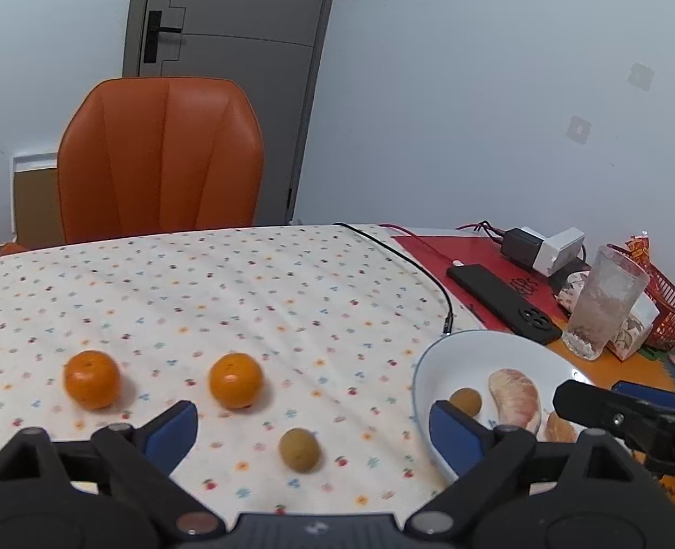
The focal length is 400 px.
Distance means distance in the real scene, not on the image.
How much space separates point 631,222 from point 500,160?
1.295ft

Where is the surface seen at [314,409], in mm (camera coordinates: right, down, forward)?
(-17, 98, 280)

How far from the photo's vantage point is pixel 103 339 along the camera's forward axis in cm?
29.5

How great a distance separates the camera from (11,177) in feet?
4.100

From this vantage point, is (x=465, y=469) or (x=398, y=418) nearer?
(x=465, y=469)

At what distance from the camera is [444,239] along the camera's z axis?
2.109 feet

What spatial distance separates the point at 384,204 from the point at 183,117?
2.613 feet

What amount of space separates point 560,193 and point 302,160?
1425mm

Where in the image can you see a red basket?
[670,295]

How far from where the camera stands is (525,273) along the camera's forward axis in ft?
1.977

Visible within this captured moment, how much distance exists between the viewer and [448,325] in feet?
1.297

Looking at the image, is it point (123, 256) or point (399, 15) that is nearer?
point (123, 256)

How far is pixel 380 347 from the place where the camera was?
0.367 metres

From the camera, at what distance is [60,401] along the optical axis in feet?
0.756

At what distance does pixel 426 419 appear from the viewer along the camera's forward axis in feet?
0.849

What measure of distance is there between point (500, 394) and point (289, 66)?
1799mm

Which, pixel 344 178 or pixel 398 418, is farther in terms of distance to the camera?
pixel 344 178

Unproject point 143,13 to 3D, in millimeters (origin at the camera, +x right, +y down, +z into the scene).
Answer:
(-774, -1111, 1261)

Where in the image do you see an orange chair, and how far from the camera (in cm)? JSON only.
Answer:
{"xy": [158, 156], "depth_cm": 86.2}

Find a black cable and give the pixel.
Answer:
(422, 269)

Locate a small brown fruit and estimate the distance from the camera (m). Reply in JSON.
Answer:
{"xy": [300, 450], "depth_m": 0.230}
